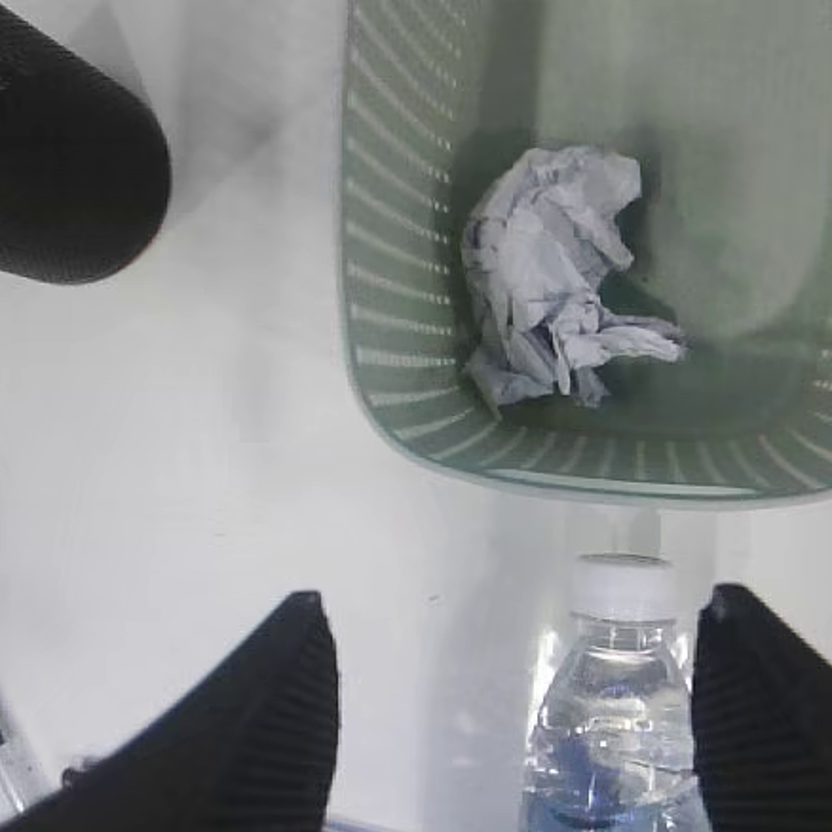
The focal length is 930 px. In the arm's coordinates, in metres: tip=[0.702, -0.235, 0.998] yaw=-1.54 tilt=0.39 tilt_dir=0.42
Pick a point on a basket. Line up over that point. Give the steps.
Basket: at (401, 285)
Where the gripper would land: (574, 483)
Gap right in the picture: about -0.053 m
Gap up in the picture: about 0.056 m
Picture right, in the arm's axes = (cos(yaw), sin(yaw)) = (cos(-1.54), sin(-1.54)) = (0.031, -1.000)
Picture up, in the arm's axes = (-sin(yaw), cos(yaw)) = (1.000, 0.031)
Move = gap right * picture right + gap up * picture up = -0.053 * (0.031, -1.000) + 0.056 * (1.000, 0.031) = (0.054, 0.055) m
New position = tip + move = (0.702, -0.235) + (0.054, 0.055) = (0.756, -0.180) m
Length of the move = sqrt(0.054^2 + 0.055^2) = 0.077 m
Already lined up (within 0.02 m)? 0.077 >= 0.02, so no
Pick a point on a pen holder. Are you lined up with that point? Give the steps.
Pen holder: at (18, 162)
Where the gripper would land: (574, 483)
Gap right in the picture: about -0.159 m
Gap up in the picture: about 0.089 m
Picture right, in the arm's axes = (cos(yaw), sin(yaw)) = (cos(-1.54), sin(-1.54)) = (0.031, -1.000)
Picture up, in the arm's axes = (-sin(yaw), cos(yaw)) = (1.000, 0.031)
Move = gap right * picture right + gap up * picture up = -0.159 * (0.031, -1.000) + 0.089 * (1.000, 0.031) = (0.084, 0.162) m
New position = tip + move = (0.702, -0.235) + (0.084, 0.162) = (0.786, -0.073) m
Length of the move = sqrt(0.084^2 + 0.162^2) = 0.182 m
Lined up (within 0.02 m)? 0.182 >= 0.02, so no
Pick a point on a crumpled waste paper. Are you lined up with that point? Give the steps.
Crumpled waste paper: at (551, 282)
Where the gripper would land: (574, 483)
Gap right in the picture: about -0.008 m
Gap up in the picture: about 0.056 m
Picture right, in the arm's axes = (cos(yaw), sin(yaw)) = (cos(-1.54), sin(-1.54)) = (0.031, -1.000)
Picture up, in the arm's axes = (-sin(yaw), cos(yaw)) = (1.000, 0.031)
Move = gap right * picture right + gap up * picture up = -0.008 * (0.031, -1.000) + 0.056 * (1.000, 0.031) = (0.056, 0.010) m
New position = tip + move = (0.702, -0.235) + (0.056, 0.010) = (0.758, -0.225) m
Length of the move = sqrt(0.056^2 + 0.010^2) = 0.057 m
Lined up (within 0.02 m)? 0.057 >= 0.02, so no
